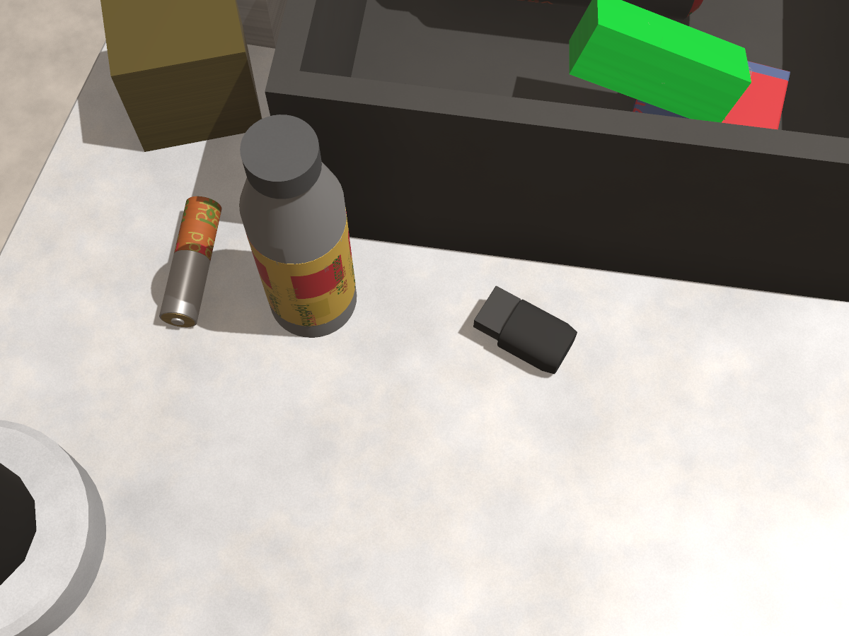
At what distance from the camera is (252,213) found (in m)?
0.417

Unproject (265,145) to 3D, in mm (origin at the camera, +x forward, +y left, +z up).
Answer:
(394, 61, 66)

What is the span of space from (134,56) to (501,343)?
0.224m

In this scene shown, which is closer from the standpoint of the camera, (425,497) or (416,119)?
(416,119)

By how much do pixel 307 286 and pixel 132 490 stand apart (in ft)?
0.420

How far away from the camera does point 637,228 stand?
1.587 ft

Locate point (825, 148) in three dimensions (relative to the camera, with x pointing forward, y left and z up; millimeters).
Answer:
(416, -161, 68)

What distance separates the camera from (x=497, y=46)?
0.578m

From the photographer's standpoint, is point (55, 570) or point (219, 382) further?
point (219, 382)

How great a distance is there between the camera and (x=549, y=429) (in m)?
0.493

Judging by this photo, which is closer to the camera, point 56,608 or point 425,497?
point 56,608

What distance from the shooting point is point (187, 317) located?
1.640 ft

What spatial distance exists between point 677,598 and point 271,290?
0.230 m

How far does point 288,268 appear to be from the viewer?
44.0 cm

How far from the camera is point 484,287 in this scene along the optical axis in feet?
1.715

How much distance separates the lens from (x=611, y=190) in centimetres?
45.6

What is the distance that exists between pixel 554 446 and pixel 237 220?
0.200m
